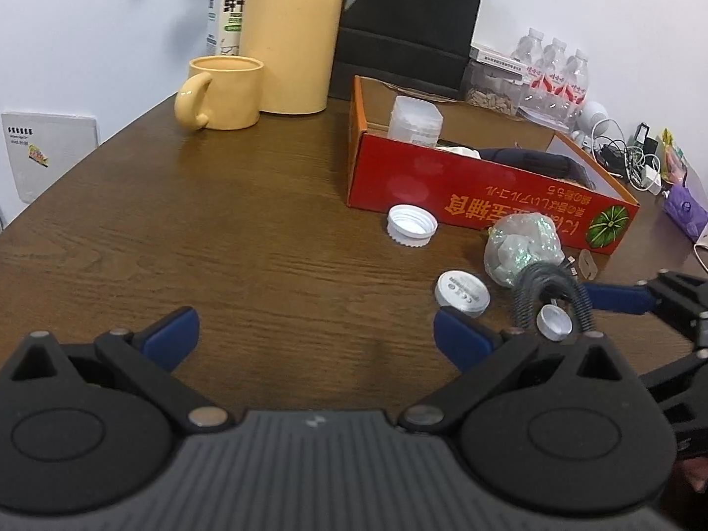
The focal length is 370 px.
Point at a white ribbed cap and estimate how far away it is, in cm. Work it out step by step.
Position in the image: (412, 224)
Edges: (386, 218), (434, 234)
Span in pixels = √((434 - 386)² + (234 - 218)²) = 51 px
True span ≈ 4.0 cm
Distance from the camera = focal length × true span / span in pixels = 370 × 4.0 / 51 = 29.0 cm
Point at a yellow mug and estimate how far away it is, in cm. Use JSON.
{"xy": [221, 93], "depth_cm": 40.0}
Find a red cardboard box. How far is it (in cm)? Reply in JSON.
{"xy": [468, 195], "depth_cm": 30.1}
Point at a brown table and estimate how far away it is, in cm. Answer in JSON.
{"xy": [221, 234], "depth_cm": 26.8}
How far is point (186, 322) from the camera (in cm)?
12.1
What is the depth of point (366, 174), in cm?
30.0
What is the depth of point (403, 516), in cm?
3.7
